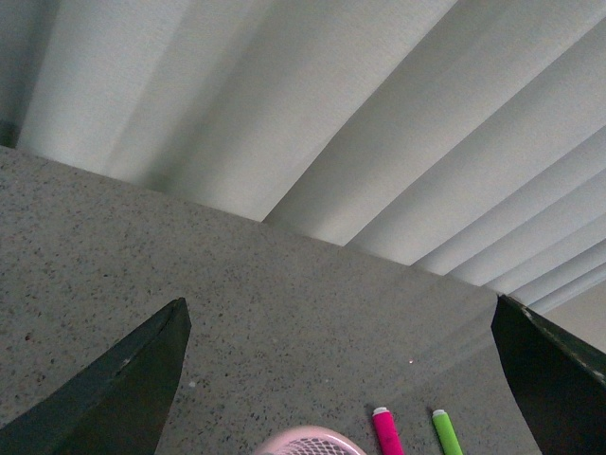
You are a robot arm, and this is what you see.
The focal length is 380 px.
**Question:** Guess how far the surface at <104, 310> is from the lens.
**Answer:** About 238 millimeters.

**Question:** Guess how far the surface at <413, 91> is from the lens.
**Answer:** About 382 millimeters.

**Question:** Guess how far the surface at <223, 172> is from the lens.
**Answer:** About 375 millimeters.

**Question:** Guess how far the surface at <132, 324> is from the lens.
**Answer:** About 244 millimeters.

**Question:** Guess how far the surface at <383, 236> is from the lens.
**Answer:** About 562 millimeters.

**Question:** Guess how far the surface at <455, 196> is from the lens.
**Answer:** About 513 millimeters.

